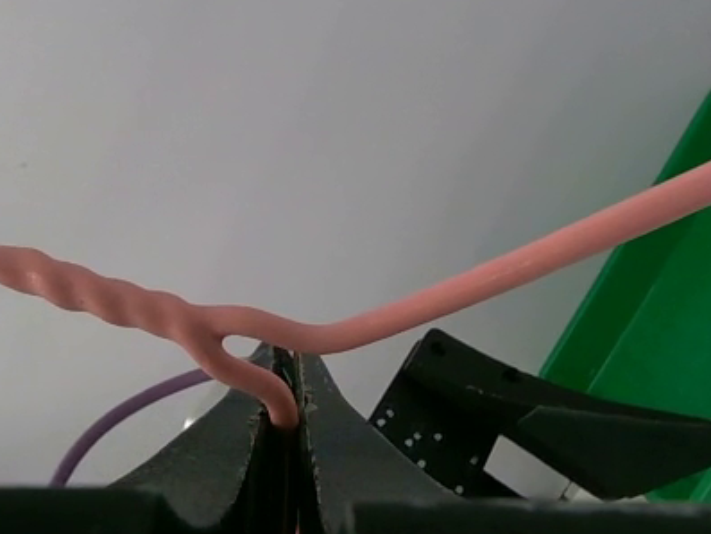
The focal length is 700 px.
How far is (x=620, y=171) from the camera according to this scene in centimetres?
74.6

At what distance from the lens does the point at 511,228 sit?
29.03 inches

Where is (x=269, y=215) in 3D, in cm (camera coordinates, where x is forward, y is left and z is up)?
(66.9, 8.3, 4.9)

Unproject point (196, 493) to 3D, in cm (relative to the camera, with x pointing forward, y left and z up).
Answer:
(7.1, 1.6, -2.3)

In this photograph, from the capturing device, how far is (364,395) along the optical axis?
76.0 centimetres

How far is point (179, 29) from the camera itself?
591 mm

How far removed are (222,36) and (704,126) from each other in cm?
49.4

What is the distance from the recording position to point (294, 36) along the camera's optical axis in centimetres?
61.8

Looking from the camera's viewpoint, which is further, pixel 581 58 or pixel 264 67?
pixel 581 58

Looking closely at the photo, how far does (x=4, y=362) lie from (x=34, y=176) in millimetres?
189

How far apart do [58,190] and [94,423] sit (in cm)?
24.5

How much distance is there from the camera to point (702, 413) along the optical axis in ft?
2.220

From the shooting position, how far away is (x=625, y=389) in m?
0.766

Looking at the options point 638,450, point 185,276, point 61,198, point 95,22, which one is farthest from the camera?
point 185,276

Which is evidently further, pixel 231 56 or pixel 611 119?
pixel 611 119

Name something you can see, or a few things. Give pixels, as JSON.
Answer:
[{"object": "pink hanger", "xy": [482, 285]}]

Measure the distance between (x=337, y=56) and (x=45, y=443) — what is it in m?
0.481

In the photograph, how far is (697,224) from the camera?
2.517 ft
